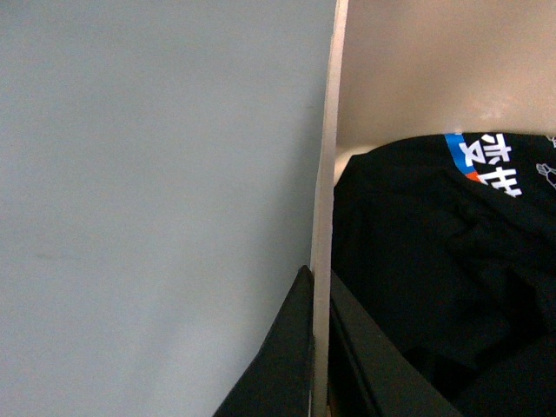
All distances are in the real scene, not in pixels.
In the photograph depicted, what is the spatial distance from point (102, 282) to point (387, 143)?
0.943 feet

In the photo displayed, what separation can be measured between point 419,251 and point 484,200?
67 millimetres

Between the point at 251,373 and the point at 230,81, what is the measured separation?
36.2 centimetres

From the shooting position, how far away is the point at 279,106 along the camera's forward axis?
0.364 meters

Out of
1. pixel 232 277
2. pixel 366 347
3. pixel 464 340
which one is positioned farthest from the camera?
pixel 232 277

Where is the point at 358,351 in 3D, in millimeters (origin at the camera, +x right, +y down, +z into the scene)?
(16, 27, 67)

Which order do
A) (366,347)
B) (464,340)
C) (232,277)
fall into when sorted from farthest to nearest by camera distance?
(232,277)
(464,340)
(366,347)

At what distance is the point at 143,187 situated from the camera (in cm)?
35.0

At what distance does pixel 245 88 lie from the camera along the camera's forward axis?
1.224ft

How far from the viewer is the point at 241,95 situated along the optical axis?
0.371 meters

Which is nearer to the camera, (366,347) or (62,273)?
(366,347)

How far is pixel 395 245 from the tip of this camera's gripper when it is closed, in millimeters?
180

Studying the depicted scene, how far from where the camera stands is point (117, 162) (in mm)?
359

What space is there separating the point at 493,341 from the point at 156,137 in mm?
347

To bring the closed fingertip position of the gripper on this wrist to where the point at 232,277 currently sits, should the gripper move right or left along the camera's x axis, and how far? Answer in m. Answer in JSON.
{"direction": "left", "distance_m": 0.052}

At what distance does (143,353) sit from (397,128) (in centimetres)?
28.9

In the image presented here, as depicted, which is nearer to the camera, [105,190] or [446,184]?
[446,184]

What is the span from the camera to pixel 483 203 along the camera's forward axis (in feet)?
0.889

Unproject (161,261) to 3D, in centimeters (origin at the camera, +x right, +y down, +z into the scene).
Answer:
(-11.0, 4.6, 32.8)

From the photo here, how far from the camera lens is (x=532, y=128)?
27.2 centimetres

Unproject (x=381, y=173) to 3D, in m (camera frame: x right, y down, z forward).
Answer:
(0.085, -0.033, 0.283)

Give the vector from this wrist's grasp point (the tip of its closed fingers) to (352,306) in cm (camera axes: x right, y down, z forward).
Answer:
(0.7, 0.3, -2.3)

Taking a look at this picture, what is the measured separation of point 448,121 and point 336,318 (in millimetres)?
248

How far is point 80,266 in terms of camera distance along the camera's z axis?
331 mm

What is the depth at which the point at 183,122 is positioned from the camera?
14.43 inches

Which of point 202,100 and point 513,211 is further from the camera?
point 202,100

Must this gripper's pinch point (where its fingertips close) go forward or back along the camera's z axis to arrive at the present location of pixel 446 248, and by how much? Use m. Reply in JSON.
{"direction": "forward", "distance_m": 0.161}
